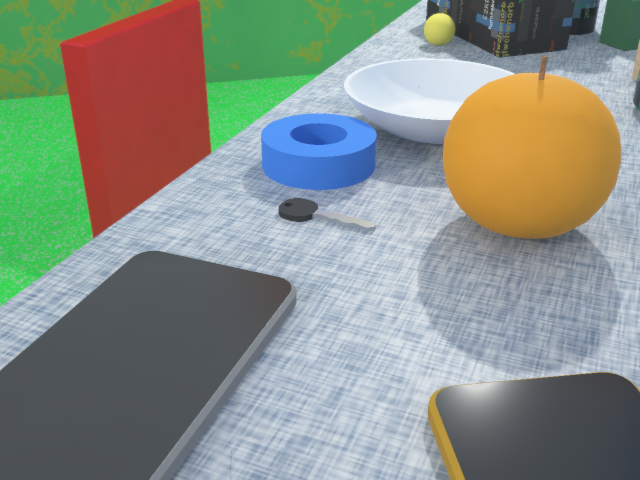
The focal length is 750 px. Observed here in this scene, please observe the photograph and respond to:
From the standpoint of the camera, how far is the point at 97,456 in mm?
223

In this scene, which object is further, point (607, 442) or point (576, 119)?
point (576, 119)

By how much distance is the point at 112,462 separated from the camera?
0.221 meters

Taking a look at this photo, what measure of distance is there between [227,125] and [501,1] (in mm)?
2283

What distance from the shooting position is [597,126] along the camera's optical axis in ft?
1.026

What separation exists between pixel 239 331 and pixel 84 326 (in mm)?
58

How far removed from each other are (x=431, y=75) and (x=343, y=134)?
0.386ft

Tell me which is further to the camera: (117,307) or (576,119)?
(576,119)

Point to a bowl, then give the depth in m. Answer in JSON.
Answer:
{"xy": [417, 94], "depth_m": 0.504}

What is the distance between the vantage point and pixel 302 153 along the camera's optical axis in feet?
1.283

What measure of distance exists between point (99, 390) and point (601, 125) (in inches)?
8.87

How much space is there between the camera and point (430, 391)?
0.260 metres

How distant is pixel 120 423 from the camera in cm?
23.5

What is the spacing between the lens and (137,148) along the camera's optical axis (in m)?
1.698

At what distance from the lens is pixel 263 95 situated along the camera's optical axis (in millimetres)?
3101

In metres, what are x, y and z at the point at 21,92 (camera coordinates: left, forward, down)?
(1.219, 3.051, -0.602)

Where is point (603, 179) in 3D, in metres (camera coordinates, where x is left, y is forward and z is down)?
(-0.120, 0.317, -0.026)

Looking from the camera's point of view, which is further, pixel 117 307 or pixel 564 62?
pixel 564 62
